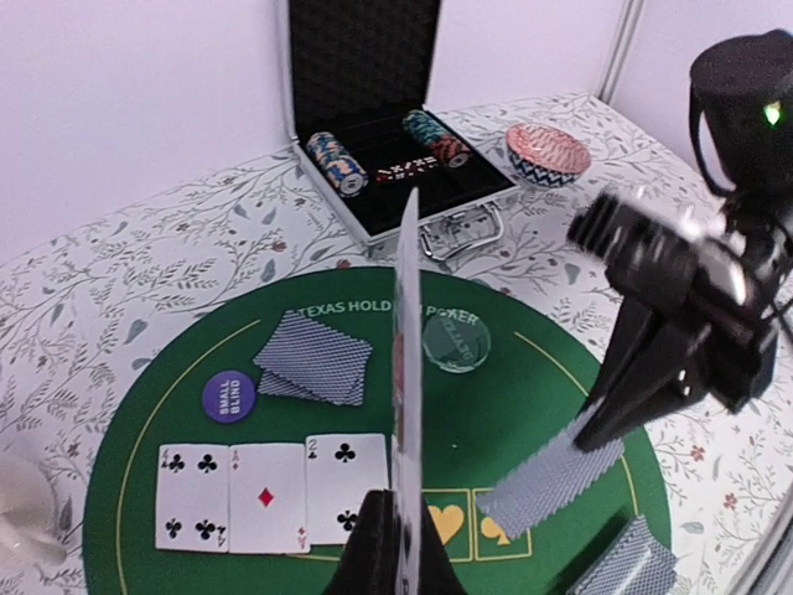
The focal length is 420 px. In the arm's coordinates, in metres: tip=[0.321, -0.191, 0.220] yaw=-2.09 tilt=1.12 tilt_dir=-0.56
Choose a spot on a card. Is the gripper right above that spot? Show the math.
Card: at (191, 513)
Where the gripper would land: (372, 553)
Error right in the picture ≈ -0.136 m
Error up in the picture ≈ 0.017 m
Picture right, in the arm's axes = (cos(yaw), sin(yaw)) = (cos(-2.09), sin(-2.09)) = (-0.496, -0.868)
Picture up, in the arm's axes = (-sin(yaw), cos(yaw)) = (0.868, -0.496)
Move = error right * picture right + error up * picture up = -0.136 * (-0.496, -0.868) + 0.017 * (0.868, -0.496) = (0.082, 0.110) m
Goal = tip + move = (0.321, -0.191) + (0.082, 0.110) = (0.403, -0.081) m
Length of the move = sqrt(0.082^2 + 0.110^2) = 0.137 m
Lined up (within 0.02 m)? 0.137 >= 0.02, so no
